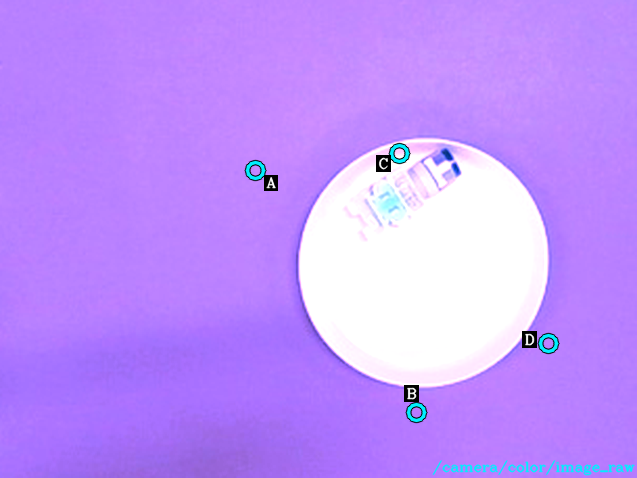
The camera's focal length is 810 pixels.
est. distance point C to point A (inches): 4.2
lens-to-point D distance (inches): 24.4
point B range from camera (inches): 24.6
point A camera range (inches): 24.3
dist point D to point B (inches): 4.5
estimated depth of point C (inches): 23.7
